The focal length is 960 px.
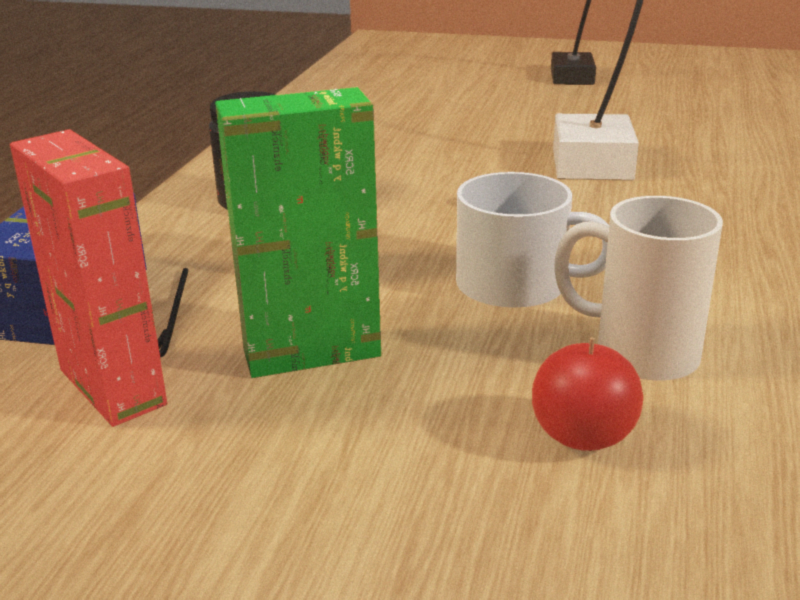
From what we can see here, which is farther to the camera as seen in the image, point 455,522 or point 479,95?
point 479,95

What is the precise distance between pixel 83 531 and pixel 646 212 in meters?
0.407

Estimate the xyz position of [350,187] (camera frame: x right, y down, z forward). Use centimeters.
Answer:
(-3.1, -7.1, 60.2)

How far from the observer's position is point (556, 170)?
3.153ft

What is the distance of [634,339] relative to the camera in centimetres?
62.9

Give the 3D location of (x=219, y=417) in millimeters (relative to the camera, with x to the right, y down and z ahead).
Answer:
(-114, 75, 610)

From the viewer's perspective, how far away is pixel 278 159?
58.1cm

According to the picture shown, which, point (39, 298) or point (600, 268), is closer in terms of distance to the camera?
point (39, 298)

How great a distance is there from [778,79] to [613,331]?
753mm

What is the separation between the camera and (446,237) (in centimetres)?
83.7

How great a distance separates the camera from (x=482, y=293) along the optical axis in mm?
730

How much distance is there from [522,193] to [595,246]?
0.300 ft

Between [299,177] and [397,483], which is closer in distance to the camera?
[397,483]

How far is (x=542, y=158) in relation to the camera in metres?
1.002

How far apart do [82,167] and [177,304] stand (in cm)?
20.5

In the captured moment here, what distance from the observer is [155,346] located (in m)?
0.599

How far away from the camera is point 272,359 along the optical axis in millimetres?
645
